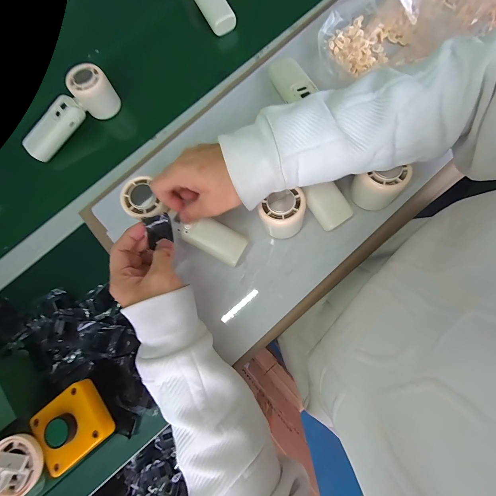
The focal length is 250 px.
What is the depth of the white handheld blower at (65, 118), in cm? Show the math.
Opposite edges: (22, 144), (110, 83)
True span ≈ 17.0 cm
Span in the image = √((110 − 22)² + (144 − 83)²) = 107 px
Distance = focal length × true span / span in the image = 250 × 17.0 / 107 = 39.7 cm
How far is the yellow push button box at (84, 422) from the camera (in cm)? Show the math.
Opposite edges: (44, 462), (107, 409)
True span ≈ 9.2 cm
Span in the image = √((107 − 44)² + (462 − 409)²) = 82 px
Distance = focal length × true span / span in the image = 250 × 9.2 / 82 = 28.0 cm
